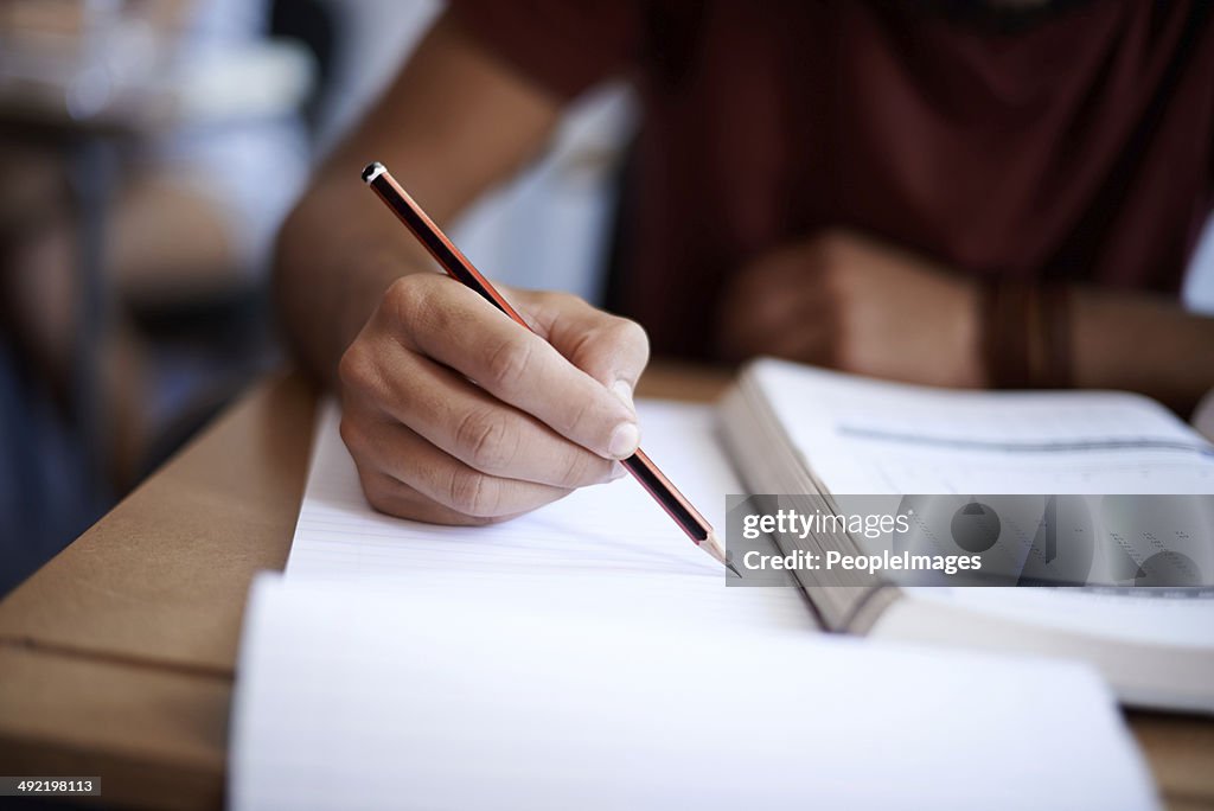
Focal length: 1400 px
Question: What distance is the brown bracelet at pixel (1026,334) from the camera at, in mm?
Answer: 644 mm

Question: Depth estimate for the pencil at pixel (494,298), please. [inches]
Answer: 17.7 in

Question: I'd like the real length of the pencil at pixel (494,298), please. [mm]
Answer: 173 mm

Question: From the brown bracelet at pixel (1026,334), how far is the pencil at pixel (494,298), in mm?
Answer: 301 mm

